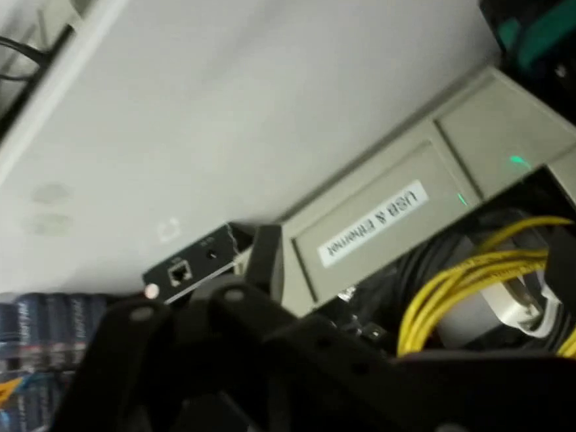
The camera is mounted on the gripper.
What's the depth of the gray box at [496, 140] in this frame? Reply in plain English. The z-distance from the camera to the gray box at [496, 140] is 0.224 m.
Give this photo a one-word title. Cables
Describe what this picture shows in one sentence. A tilted, slightly blurry view of a shelf holding a labeled gray bin of cables, a small black device with a network port, and a group of dark cylinders that look like batteries, with black gripper parts in the foreground.
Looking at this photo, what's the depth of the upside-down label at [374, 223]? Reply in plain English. The z-distance from the camera to the upside-down label at [374, 223] is 0.243 m.
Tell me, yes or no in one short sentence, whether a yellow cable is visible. Yes, a coiled yellow cable is visible.
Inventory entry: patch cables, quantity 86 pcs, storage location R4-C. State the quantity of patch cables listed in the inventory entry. 86 pcs
